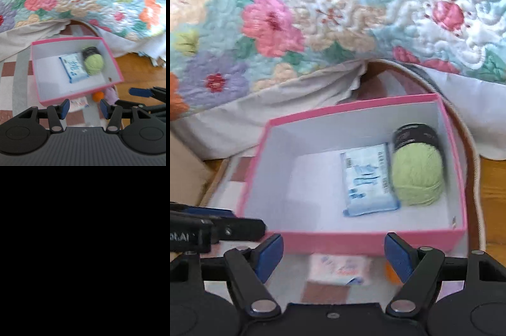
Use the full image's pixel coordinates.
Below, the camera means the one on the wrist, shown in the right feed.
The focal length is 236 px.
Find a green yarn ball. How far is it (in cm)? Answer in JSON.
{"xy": [416, 175], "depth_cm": 29.2}
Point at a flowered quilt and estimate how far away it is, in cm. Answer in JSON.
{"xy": [336, 29], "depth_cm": 29.1}
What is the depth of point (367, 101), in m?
0.33
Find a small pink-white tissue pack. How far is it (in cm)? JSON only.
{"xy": [339, 268], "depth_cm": 31.1}
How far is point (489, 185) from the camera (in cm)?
32.4
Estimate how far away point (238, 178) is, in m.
0.50
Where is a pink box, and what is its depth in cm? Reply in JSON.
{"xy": [367, 243], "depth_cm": 26.0}
